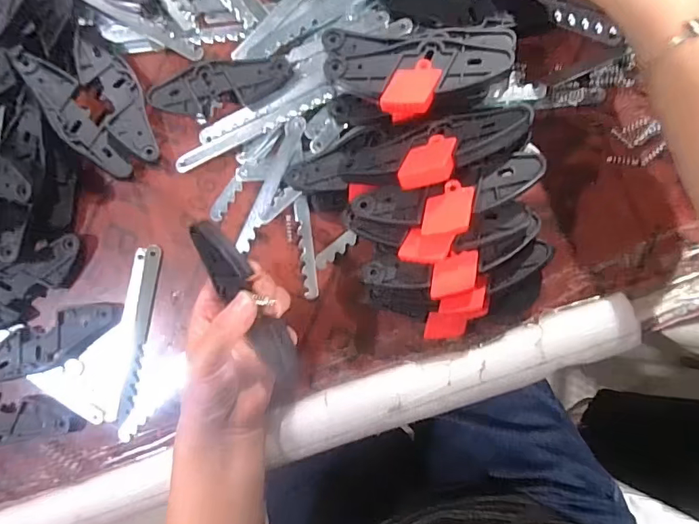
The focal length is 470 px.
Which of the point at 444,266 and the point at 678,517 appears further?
the point at 678,517

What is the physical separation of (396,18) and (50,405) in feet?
1.392

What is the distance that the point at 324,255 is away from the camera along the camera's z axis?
0.387 metres

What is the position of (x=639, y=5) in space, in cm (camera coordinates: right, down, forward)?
(17.2, -15.1, 28.4)

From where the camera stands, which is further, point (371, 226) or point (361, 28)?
point (361, 28)

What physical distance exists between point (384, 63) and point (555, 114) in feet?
0.483

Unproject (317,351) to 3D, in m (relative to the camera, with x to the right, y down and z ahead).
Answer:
(-0.026, 0.073, 0.381)

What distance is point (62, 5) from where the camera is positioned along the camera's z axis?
41.0cm

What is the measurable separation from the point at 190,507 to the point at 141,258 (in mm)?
203

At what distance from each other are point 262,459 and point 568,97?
0.368 m

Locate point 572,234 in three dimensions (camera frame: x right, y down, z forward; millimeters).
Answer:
(174, -21, 366)

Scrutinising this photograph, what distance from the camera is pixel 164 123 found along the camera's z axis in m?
0.416

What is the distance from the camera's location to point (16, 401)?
15.84 inches

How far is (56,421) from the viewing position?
397 mm

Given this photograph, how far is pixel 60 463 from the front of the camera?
0.397m

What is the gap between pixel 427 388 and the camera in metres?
0.357

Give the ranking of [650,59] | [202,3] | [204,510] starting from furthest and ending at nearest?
[202,3], [204,510], [650,59]

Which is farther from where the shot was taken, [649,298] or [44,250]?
[44,250]

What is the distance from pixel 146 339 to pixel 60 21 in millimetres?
277

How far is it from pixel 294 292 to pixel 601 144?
0.876ft

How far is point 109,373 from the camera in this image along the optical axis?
0.402 meters

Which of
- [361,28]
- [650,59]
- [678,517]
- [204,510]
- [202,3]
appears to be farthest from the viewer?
[678,517]

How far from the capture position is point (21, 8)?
0.401 m
